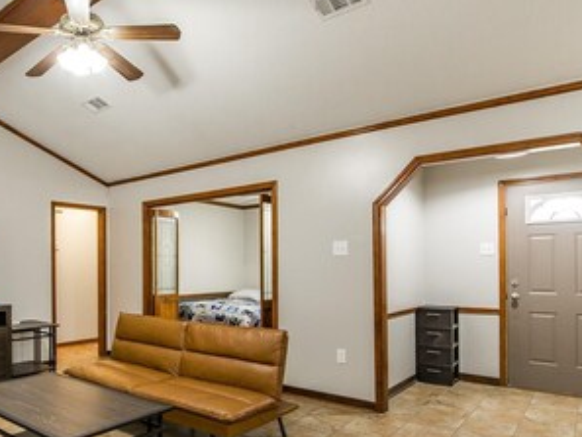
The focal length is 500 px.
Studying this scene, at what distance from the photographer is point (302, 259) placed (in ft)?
16.3

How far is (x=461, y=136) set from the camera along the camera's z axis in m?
4.36

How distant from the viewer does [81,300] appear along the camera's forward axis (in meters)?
7.22

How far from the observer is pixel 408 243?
219 inches

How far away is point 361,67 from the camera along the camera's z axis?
397cm

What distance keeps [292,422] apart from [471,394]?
203 centimetres

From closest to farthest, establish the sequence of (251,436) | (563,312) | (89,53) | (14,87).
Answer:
(89,53), (251,436), (14,87), (563,312)

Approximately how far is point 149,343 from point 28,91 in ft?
9.03

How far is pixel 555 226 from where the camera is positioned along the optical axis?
5.53m

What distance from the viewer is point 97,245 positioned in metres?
7.01

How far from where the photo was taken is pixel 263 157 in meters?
5.27

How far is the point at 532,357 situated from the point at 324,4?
4.03 meters

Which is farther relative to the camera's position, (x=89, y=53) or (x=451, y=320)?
(x=451, y=320)

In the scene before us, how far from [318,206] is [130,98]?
6.69 feet

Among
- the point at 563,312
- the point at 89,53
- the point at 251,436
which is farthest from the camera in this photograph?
the point at 563,312

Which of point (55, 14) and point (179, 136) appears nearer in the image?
point (55, 14)

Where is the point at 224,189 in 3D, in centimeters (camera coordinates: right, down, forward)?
(-77, -31, 545)

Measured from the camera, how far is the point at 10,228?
5156mm

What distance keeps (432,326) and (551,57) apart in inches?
111

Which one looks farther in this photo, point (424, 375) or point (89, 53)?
point (424, 375)

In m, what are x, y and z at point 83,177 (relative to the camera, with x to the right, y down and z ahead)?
(-2.76, -0.56, 6.18)

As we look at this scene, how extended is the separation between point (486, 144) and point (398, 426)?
2243 mm

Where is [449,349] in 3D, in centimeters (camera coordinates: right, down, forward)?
(150, 136, 550)
